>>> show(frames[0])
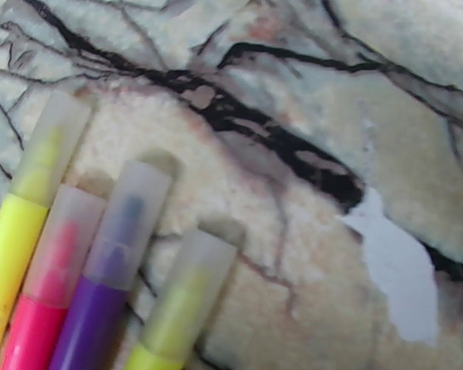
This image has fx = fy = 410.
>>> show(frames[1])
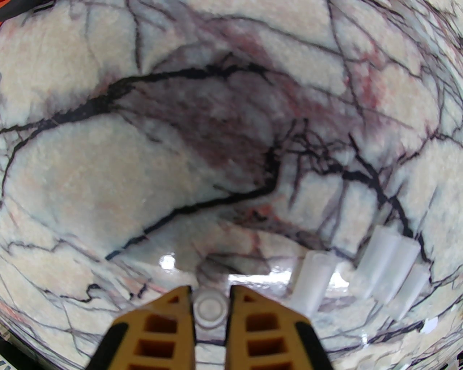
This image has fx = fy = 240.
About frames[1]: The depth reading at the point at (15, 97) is 4 inches.
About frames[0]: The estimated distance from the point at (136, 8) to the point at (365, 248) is 4 inches.
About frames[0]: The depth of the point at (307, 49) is 5 inches.
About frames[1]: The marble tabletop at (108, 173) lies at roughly 4 inches from the camera.
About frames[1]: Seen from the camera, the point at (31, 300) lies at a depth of 5 inches.
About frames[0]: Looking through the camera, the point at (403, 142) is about 5 inches away.
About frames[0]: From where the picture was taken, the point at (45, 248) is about 4 inches away.
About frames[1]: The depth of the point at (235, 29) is 3 inches.
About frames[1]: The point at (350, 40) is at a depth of 3 inches.
